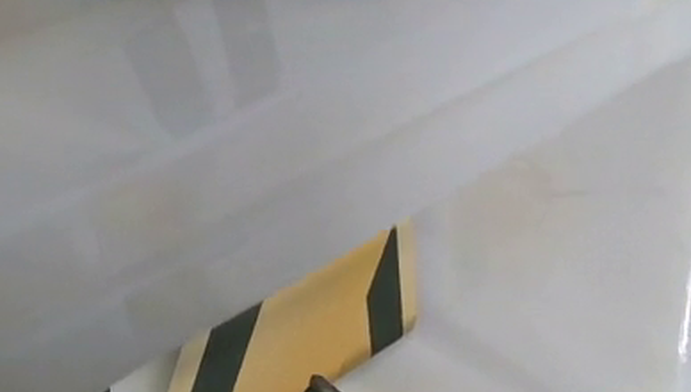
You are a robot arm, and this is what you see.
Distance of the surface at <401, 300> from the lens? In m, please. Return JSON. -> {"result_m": 0.209}
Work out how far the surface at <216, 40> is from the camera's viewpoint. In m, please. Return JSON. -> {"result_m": 0.150}
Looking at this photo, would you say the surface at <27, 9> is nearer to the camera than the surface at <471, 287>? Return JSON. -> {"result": true}
